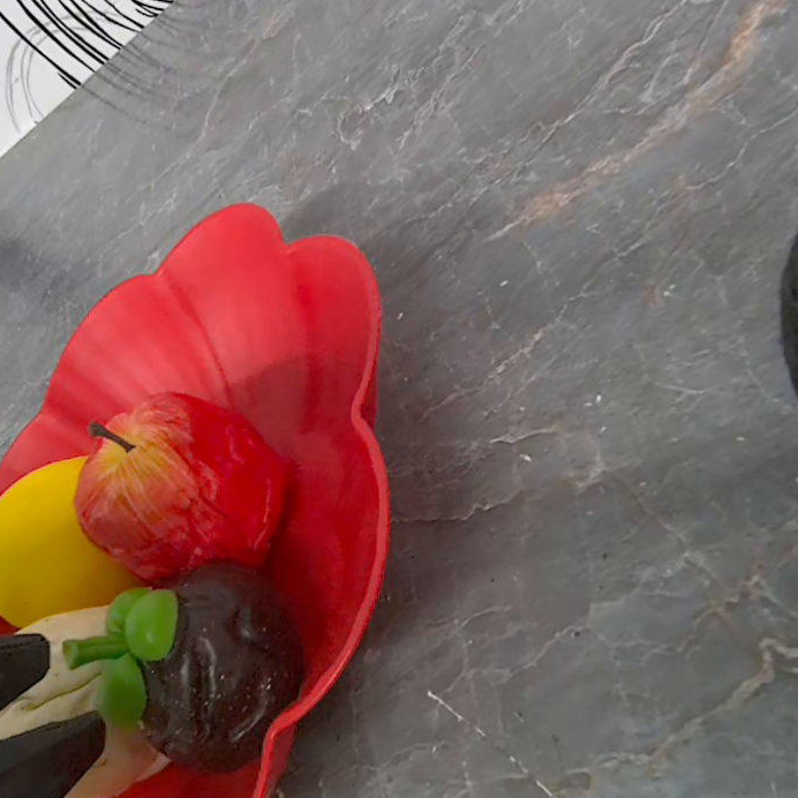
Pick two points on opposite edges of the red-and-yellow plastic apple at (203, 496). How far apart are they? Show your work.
Real size ≈ 7.0 cm
Opposite edges: (84, 469), (281, 514)
Apparent size = √((281 − 84)² + (514 − 469)²) = 202 px
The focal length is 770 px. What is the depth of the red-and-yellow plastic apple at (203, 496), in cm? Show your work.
Depth = focal length × real size ÷ apparent size = 770 × 7.0 ÷ 202 = 26.7 cm
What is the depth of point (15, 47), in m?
0.691
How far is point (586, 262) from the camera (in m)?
0.258
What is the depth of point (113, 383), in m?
0.371
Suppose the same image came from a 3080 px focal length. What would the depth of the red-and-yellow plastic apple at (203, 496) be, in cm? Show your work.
Depth = focal length × real size ÷ apparent size = 3080 × 7.0 ÷ 202 = 106.7 cm
